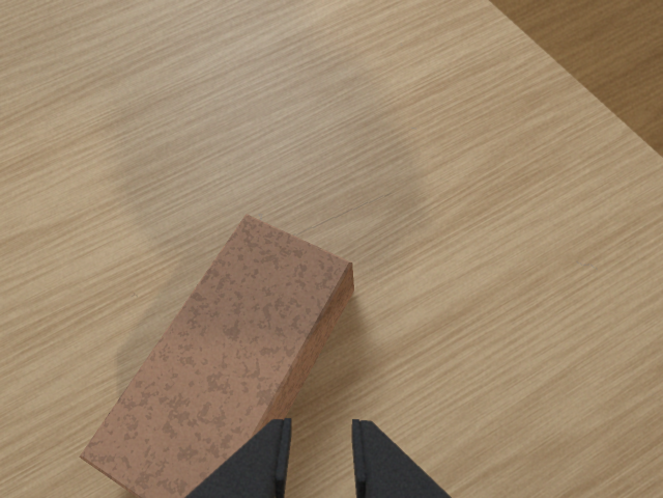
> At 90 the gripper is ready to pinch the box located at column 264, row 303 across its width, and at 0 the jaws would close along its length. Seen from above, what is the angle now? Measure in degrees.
62
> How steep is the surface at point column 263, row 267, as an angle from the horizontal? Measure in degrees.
0
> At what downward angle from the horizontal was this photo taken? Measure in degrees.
64
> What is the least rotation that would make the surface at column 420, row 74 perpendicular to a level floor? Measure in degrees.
90
